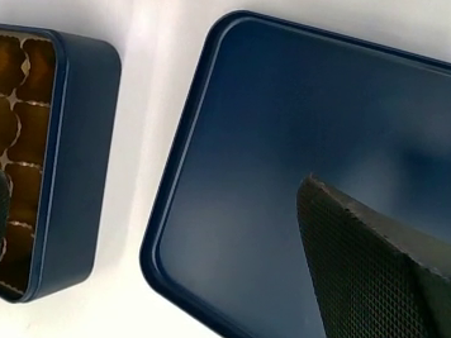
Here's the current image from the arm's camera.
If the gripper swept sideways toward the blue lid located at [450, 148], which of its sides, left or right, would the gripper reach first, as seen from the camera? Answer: Left
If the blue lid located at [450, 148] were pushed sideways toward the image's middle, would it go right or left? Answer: Left
